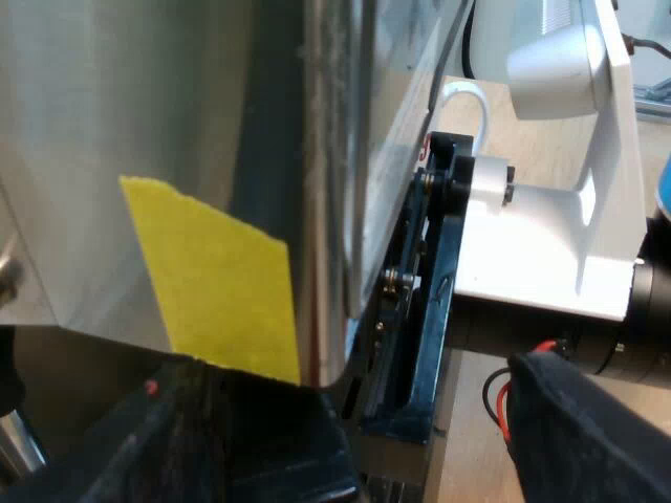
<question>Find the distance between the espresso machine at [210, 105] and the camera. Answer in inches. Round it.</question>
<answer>3 inches</answer>
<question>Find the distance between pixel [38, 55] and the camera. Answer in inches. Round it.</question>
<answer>3 inches</answer>
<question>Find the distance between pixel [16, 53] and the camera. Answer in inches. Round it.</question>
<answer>3 inches</answer>
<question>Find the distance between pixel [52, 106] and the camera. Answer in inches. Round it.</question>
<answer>4 inches</answer>
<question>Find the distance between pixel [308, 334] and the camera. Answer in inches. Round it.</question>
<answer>4 inches</answer>
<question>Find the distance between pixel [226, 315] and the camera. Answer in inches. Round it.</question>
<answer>4 inches</answer>
